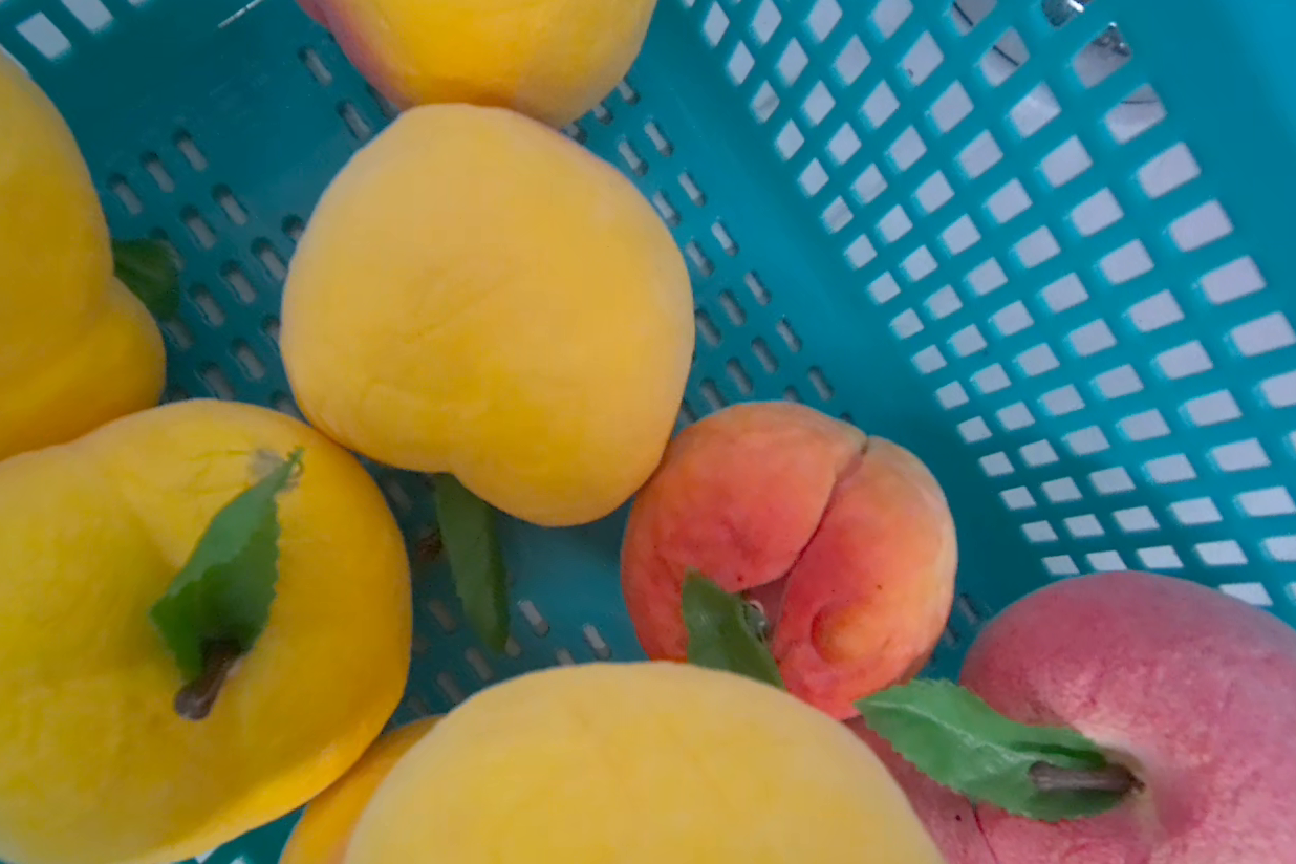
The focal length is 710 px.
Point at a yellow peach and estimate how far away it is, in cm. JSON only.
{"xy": [486, 312], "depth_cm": 11.1}
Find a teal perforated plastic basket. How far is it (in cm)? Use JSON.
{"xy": [996, 129], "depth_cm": 14.1}
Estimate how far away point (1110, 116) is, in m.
0.132
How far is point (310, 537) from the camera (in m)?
0.115
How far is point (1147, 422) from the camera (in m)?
0.153
